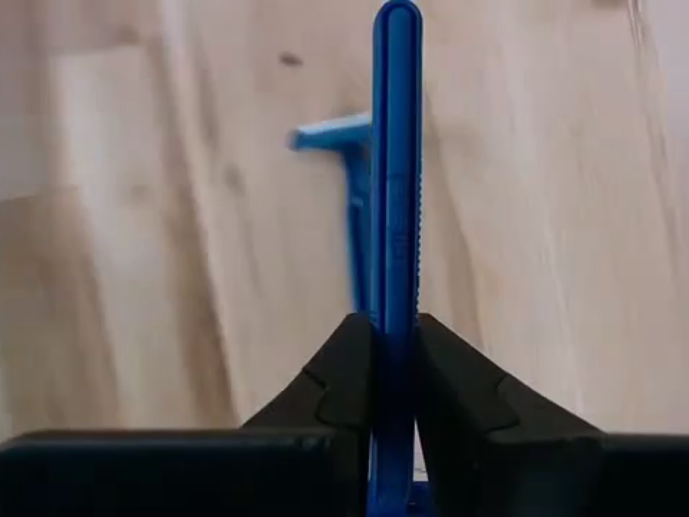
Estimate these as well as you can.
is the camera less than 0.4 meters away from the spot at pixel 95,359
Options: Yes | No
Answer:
Yes
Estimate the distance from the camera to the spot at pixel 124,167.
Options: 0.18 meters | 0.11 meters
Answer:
0.18 meters
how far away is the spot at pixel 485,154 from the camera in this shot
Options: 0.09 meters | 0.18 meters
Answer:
0.18 meters
